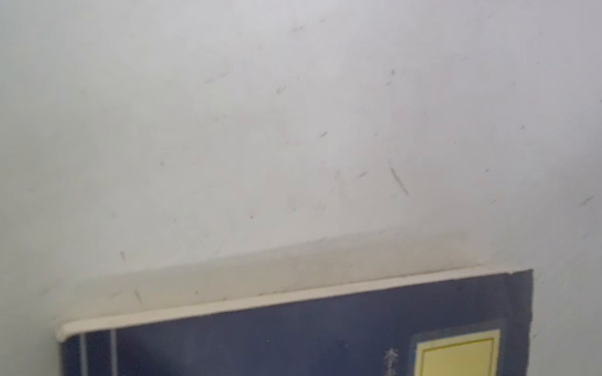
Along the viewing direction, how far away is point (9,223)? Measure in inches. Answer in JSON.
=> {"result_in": 3}
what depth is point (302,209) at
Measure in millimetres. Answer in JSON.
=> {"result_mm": 100}
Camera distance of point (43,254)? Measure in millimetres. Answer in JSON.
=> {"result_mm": 69}
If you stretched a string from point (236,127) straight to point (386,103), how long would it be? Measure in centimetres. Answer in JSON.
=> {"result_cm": 4}
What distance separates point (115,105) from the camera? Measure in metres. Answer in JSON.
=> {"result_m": 0.08}
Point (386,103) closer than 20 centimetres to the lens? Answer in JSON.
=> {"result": true}
